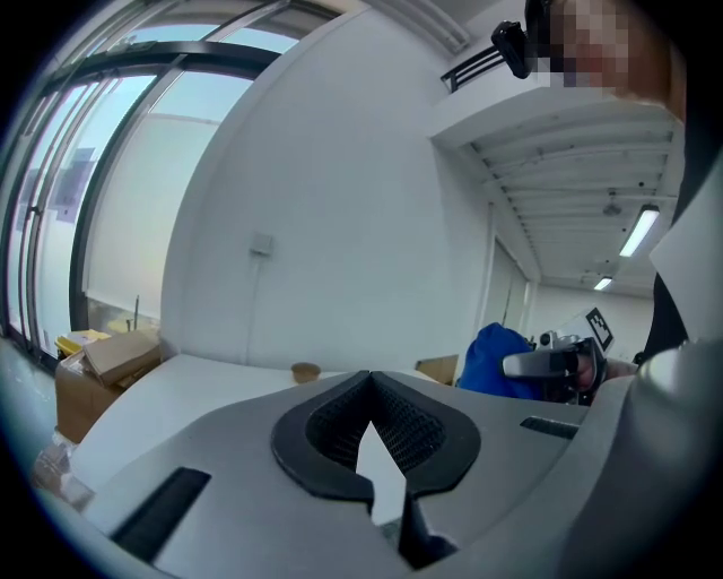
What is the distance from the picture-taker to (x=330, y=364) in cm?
82.4

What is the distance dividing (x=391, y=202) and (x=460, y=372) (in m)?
1.728

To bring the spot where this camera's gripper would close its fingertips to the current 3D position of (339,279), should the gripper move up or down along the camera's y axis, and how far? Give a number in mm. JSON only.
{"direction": "up", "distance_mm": 96}

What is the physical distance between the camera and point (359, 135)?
760 millimetres

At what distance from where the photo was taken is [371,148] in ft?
2.638

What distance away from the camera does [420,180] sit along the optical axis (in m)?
1.008

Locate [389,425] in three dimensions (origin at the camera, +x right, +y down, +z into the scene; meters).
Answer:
(0.014, 0.083, 0.087)

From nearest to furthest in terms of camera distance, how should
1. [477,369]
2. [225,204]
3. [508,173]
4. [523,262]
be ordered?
1. [477,369]
2. [225,204]
3. [508,173]
4. [523,262]

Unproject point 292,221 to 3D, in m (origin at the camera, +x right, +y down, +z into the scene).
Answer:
(-0.314, -0.290, 0.672)

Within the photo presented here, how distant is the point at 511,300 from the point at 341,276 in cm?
372.4

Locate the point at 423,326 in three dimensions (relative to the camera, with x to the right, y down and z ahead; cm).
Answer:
(40.6, 26.4, 115.8)

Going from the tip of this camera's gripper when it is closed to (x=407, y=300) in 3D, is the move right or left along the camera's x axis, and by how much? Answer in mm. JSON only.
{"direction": "right", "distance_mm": 253}

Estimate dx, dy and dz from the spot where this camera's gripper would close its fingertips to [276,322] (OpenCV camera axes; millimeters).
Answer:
(-391, 93, 570)

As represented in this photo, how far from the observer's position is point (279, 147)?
0.587 metres

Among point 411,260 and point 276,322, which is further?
point 411,260

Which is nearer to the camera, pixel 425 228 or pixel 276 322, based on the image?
pixel 276 322

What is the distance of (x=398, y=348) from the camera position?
1056 millimetres

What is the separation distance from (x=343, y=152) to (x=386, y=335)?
1.039 metres

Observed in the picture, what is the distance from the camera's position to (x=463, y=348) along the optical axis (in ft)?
5.104

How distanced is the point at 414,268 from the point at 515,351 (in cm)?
93.0

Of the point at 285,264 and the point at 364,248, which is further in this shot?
the point at 364,248

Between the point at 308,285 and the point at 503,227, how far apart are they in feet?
8.554

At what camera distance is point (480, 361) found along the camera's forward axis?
167 millimetres

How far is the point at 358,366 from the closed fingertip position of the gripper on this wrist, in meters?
0.894

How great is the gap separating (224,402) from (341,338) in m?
0.571

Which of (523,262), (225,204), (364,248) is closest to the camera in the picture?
(225,204)

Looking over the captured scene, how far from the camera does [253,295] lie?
624mm
